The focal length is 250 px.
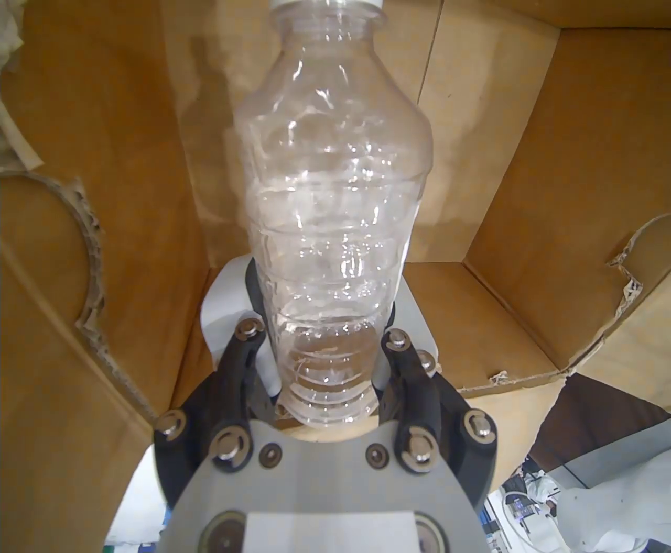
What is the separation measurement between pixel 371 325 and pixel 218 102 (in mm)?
184

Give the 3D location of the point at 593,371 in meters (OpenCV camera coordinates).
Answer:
(0.215, 0.074, 0.184)

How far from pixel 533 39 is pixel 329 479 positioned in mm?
304

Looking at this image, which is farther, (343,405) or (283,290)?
(343,405)

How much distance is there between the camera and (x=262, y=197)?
2.71 inches

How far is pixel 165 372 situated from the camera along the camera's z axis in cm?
13.9

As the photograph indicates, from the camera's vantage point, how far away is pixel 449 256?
29.5 centimetres

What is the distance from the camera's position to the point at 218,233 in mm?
226

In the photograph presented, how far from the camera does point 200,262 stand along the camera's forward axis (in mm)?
216

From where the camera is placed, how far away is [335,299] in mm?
84

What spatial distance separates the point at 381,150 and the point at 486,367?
19.3 cm

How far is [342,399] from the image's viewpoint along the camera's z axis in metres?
0.114

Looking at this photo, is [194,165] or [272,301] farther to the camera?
[194,165]

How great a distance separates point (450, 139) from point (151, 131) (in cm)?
22.5

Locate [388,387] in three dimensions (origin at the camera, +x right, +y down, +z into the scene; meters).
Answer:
(0.022, 0.038, 0.087)

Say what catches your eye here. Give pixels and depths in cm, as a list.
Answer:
- bottle [331,198]: 6.7 cm

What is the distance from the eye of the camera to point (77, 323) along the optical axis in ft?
0.271
